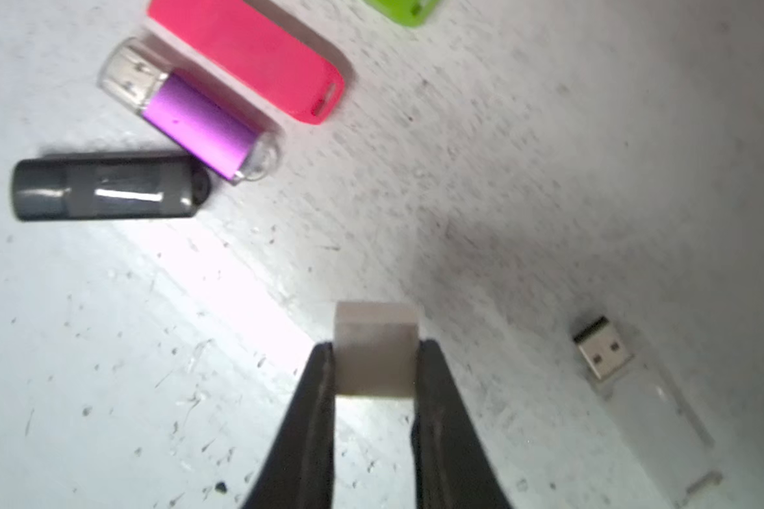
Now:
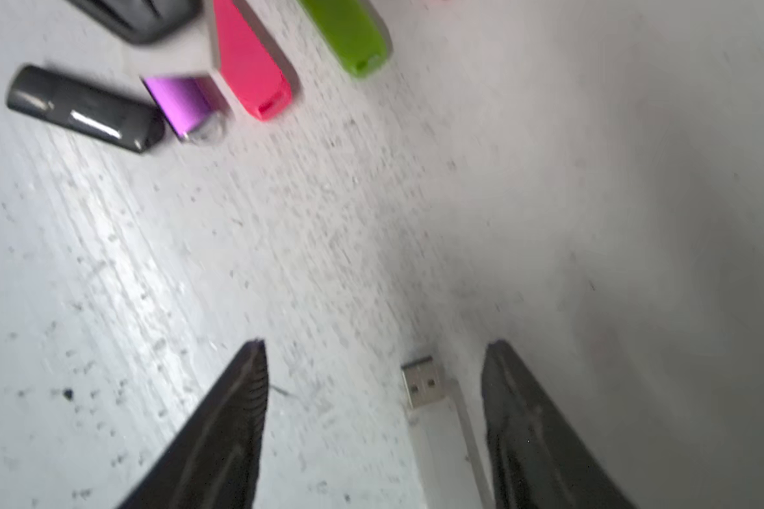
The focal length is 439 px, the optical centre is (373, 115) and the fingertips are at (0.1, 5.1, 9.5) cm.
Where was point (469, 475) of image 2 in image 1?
[687, 427]
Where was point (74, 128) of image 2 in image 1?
[105, 215]
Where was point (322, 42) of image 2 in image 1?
out of view
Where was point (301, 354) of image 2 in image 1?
[453, 363]
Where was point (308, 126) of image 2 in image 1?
[374, 108]
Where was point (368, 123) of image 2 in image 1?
[445, 77]
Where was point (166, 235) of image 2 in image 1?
[258, 290]
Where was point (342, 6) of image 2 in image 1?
out of view
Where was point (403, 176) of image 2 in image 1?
[508, 125]
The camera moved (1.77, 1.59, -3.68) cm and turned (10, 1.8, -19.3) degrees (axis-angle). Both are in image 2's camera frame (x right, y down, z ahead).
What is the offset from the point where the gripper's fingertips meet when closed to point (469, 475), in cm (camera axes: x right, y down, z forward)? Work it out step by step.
Same point in image 1: (687, 427)
Lens distortion: small
Corrected for the turn = (687, 427) rotated by (-10, -1.8, 19.3) degrees = (569, 657)
Shift in y = 657 - 475 = 182 px
Pixels from centre = 657 - 115 = 542 px
Depth = (focal length * move down - pixels from centre * move ahead) / shift = (439 * 1.59 - 542 * (-3.68)) / 182 = (698.01 - (-1994.56)) / 182 = 2692.57 / 182 = 14.8 cm
Right of the camera ≈ 3.2 cm
Down from the camera ≈ 11.4 cm
Offset = (right, down, depth) - fingertips = (3.2, 11.4, 14.8) - (0.1, 5.1, 9.5) = (3.1, 6.3, 5.3) cm
Between the fingers? no
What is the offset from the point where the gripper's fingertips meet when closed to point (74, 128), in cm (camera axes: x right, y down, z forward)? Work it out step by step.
Same point in image 1: (105, 215)
Lens distortion: small
Corrected for the turn = (105, 215) rotated by (-10, -1.8, 19.3) degrees = (43, 196)
Shift in y = 196 - 128 = 68 px
Pixels from centre = 196 - 115 = 81 px
Depth = (focal length * move down - pixels from centre * move ahead) / shift = (439 * 1.59 - 81 * (-3.68)) / 68 = (698.01 - (-298.08)) / 68 = 996.09 / 68 = 14.6 cm
Right of the camera = (x - centre x) * depth / focal length = (74 - 373) * 14.6 / 439 = -9.9 cm
Down from the camera = (y - centre y) * depth / focal length = (128 - 115) * 14.6 / 439 = 0.4 cm
Offset = (right, down, depth) - fingertips = (-9.9, 0.4, 14.6) - (0.1, 5.1, 9.5) = (-10.0, -4.7, 5.1) cm
Between the fingers? no
